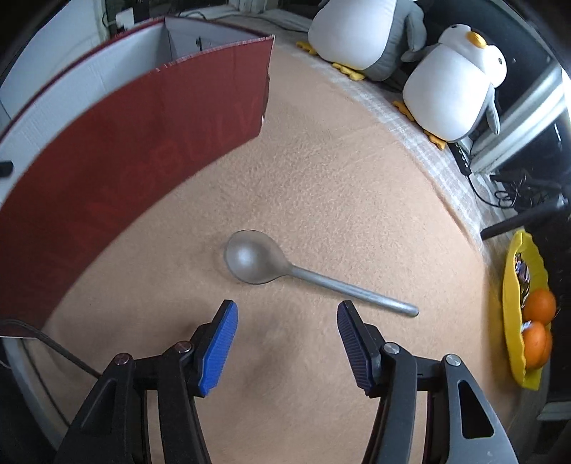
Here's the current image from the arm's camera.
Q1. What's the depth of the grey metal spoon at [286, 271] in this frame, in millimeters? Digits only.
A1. 155

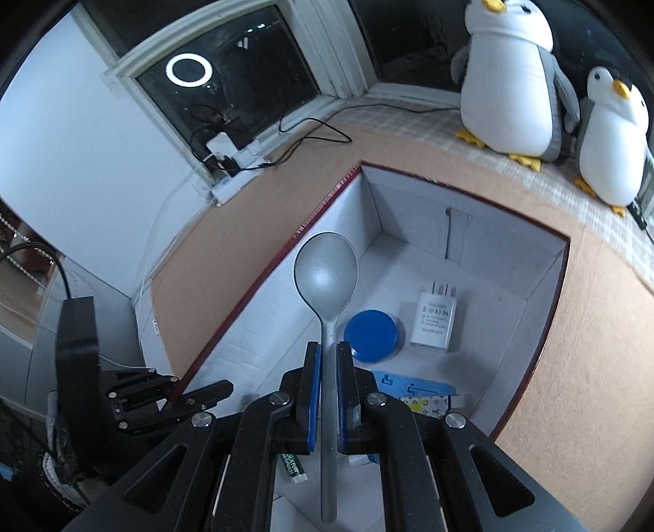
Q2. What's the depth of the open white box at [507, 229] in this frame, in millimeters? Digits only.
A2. 154

